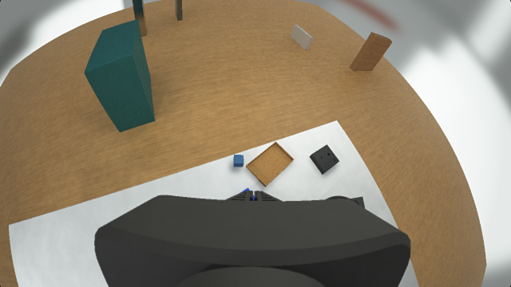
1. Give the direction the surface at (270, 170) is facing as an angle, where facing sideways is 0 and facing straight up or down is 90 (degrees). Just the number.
90
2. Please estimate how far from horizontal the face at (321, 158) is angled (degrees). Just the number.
1
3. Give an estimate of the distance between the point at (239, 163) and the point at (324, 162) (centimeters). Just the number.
21.4
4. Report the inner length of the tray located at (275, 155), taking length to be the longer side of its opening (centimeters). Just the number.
9.5
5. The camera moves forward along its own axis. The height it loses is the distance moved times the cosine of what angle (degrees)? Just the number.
32
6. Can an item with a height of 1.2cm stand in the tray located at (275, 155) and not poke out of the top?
no
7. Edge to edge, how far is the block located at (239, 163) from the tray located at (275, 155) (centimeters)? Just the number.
0.6
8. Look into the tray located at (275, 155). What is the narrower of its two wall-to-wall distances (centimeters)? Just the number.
6.0
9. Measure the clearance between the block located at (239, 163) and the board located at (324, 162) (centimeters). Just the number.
17.2
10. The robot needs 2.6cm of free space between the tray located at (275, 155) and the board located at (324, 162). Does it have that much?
yes
